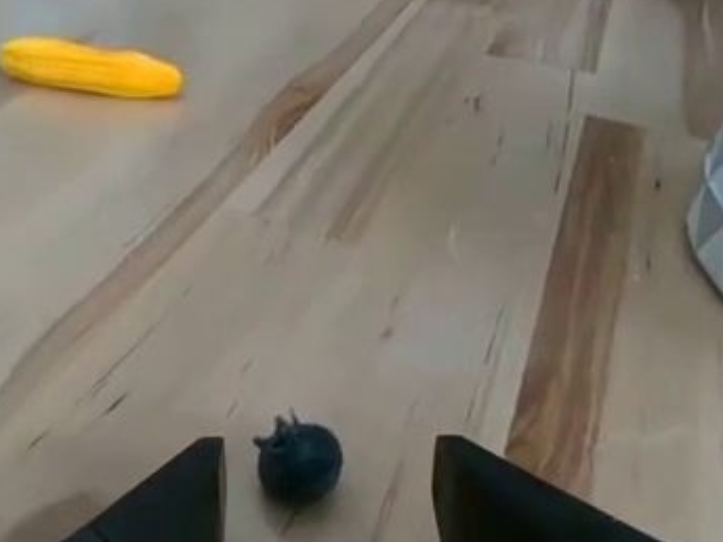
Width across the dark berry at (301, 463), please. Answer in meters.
Best guess: 0.014 meters.
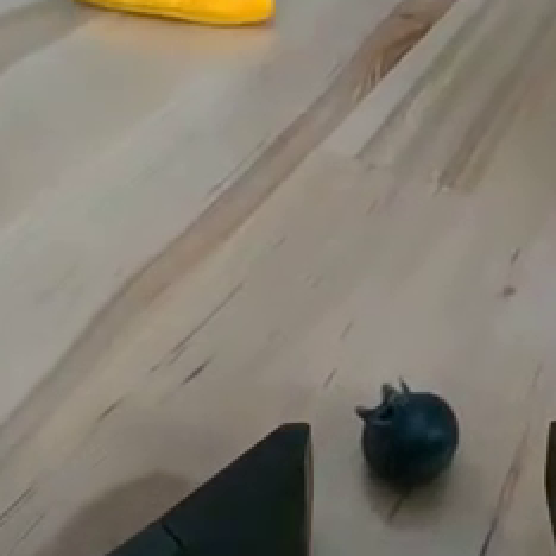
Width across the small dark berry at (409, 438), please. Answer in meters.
Best guess: 0.014 meters.
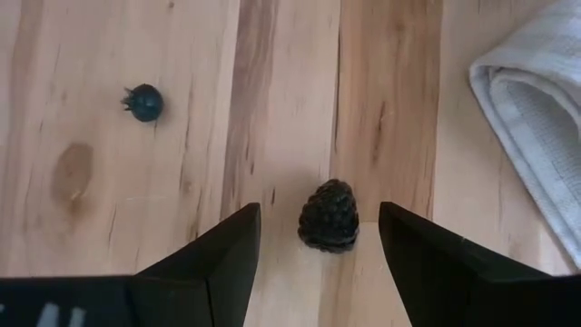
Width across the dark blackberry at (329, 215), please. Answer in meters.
Best guess: 0.022 meters.
